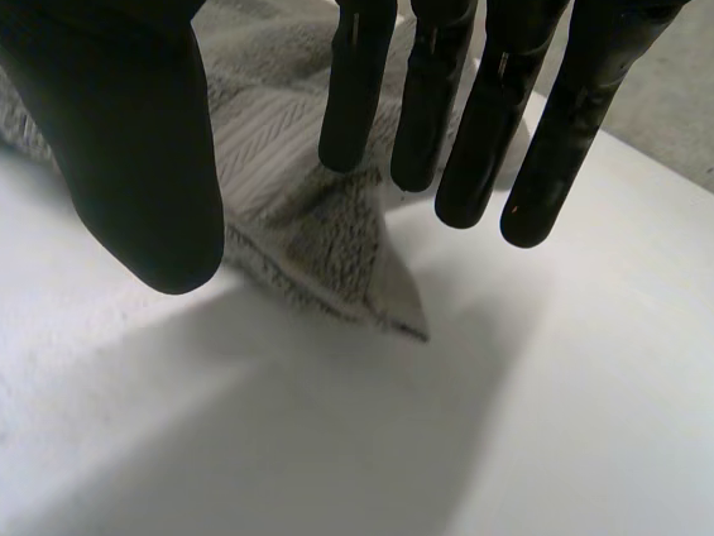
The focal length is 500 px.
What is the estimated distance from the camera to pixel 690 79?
49.0 centimetres

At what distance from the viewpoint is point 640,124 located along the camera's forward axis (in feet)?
1.732

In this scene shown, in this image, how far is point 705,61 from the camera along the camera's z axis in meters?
0.479

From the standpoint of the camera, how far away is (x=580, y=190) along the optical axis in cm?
41.0

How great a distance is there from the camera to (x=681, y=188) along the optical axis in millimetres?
467

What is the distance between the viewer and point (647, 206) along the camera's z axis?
422 mm

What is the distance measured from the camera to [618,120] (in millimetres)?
537

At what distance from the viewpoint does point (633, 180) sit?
451 mm

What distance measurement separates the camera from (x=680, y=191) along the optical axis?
462 millimetres
